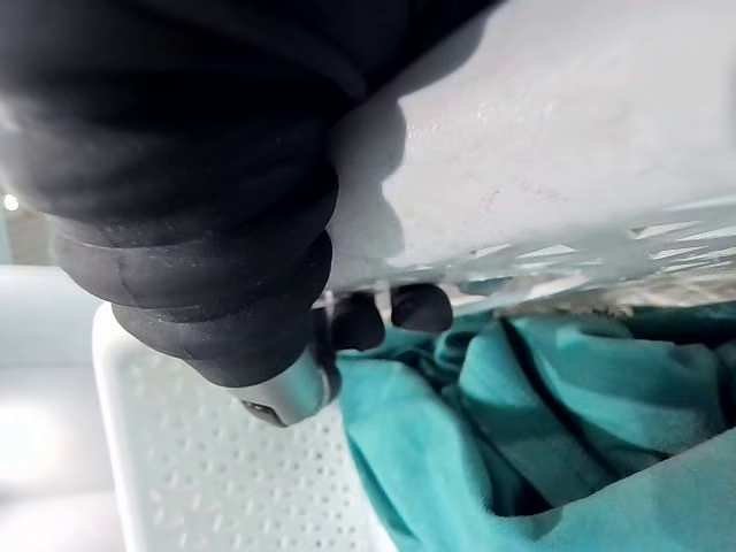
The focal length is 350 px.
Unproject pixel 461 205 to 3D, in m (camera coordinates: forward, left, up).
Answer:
(0.060, -0.018, 0.015)

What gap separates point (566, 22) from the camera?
1.49 inches

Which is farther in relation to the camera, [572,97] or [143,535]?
[143,535]

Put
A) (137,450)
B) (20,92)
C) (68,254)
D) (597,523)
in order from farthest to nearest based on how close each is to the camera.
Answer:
(137,450), (597,523), (68,254), (20,92)

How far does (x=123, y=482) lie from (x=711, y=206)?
21.8 cm

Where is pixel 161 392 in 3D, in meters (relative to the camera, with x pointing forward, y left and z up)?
(0.159, 0.091, -0.046)

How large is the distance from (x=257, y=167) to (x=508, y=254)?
0.056 meters

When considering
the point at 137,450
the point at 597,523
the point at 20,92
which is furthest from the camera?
the point at 137,450

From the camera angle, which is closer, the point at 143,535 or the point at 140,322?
the point at 140,322

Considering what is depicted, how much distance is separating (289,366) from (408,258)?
1.38 inches

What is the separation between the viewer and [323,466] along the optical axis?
0.215 meters

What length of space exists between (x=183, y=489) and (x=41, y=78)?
192 mm

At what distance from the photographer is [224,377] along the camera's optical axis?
0.073m

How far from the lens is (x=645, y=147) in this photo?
0.145ft

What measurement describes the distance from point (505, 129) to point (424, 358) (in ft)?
0.531

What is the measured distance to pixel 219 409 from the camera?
17.6 centimetres

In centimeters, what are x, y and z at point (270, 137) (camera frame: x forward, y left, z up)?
(4.7, 1.2, 2.1)

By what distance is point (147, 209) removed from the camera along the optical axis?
4.5 cm

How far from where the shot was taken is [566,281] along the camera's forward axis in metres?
0.130

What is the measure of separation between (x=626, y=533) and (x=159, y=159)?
145mm

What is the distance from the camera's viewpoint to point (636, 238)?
7.7 cm

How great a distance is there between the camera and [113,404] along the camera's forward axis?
15.0cm

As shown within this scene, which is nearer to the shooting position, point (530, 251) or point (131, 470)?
point (530, 251)
